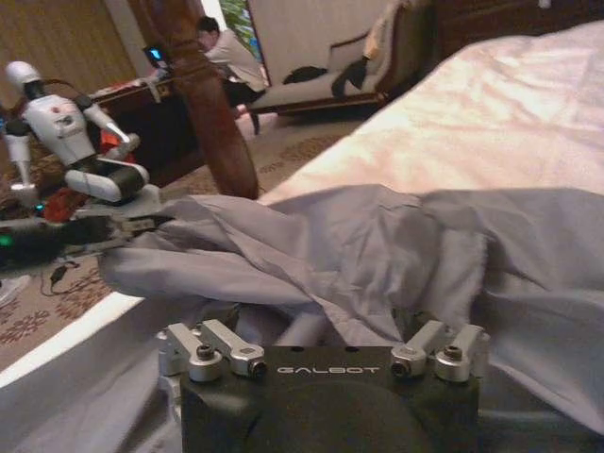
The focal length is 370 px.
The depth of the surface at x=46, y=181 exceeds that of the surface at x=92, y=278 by 83cm.
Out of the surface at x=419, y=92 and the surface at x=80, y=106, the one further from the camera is the surface at x=80, y=106.
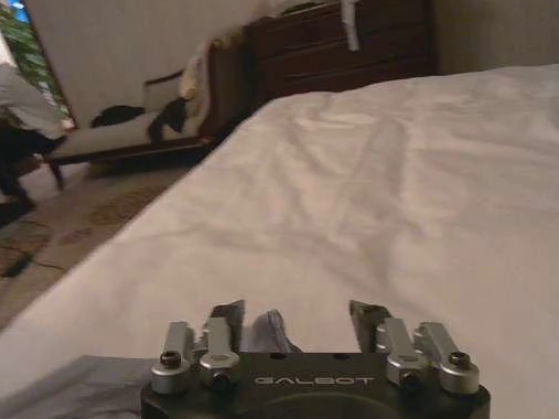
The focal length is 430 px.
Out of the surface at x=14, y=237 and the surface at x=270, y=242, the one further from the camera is the surface at x=14, y=237.
